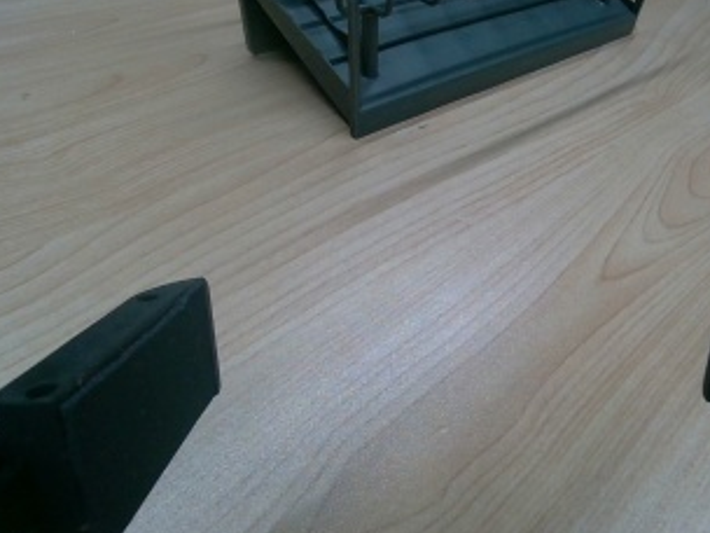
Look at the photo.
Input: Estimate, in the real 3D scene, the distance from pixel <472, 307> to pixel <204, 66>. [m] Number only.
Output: 0.190
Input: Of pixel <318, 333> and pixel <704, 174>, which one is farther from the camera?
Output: pixel <704, 174>
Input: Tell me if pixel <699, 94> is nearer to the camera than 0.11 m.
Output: no
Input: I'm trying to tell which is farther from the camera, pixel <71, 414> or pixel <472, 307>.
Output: pixel <472, 307>
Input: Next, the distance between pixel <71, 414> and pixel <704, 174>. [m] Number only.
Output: 0.252
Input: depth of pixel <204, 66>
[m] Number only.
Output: 0.264
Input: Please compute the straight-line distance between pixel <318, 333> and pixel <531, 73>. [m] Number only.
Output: 0.204
